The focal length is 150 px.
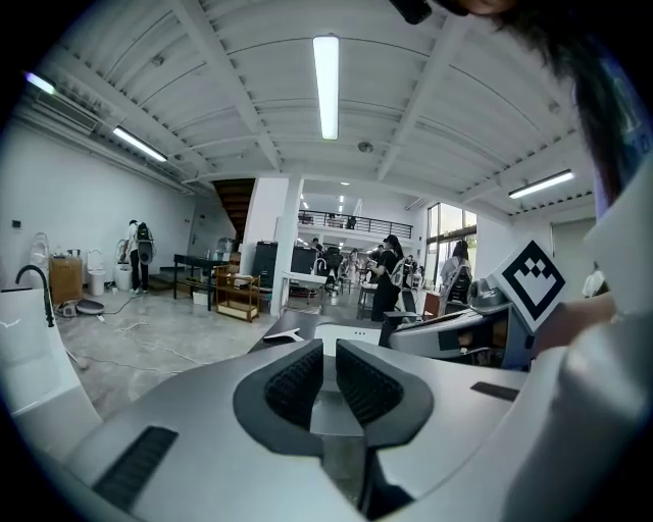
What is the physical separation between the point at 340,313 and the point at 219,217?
15.244 ft

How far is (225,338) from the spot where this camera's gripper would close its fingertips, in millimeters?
2149

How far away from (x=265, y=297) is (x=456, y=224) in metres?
7.035

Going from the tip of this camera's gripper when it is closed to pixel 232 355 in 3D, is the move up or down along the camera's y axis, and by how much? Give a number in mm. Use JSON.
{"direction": "down", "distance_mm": 935}

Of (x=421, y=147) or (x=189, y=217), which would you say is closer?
(x=421, y=147)

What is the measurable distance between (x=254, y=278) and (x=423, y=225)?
7.522 meters

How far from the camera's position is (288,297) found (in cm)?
288.4

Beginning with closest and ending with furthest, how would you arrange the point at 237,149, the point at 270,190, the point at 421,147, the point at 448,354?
1. the point at 448,354
2. the point at 421,147
3. the point at 237,149
4. the point at 270,190

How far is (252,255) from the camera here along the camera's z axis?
3106mm

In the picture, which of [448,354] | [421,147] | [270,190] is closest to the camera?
[448,354]

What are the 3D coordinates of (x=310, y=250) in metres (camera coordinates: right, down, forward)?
(-0.362, -0.249, 3.086)

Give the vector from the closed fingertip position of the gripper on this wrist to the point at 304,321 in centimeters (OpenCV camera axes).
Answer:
(-13.1, 25.1, 64.8)

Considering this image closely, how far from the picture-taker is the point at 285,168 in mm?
2659

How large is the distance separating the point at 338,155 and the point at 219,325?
3.313 metres

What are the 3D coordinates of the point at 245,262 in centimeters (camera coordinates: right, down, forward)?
(-168.3, -0.2, 290.2)

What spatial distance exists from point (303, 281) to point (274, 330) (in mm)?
1898

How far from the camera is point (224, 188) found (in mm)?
3253

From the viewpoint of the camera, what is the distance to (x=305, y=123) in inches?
67.42

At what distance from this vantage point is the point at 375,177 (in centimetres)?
260.8

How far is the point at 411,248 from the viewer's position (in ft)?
22.264

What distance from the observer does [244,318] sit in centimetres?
218.9

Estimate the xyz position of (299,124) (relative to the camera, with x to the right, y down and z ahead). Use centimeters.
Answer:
(-41.2, -195.5, 173.6)

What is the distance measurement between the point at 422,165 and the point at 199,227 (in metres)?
5.838

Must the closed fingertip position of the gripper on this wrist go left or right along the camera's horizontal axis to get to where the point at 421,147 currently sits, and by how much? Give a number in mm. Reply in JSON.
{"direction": "right", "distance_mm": 1368}

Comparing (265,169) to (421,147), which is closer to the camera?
(421,147)

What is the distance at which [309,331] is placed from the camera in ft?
2.147

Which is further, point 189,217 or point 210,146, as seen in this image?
point 189,217
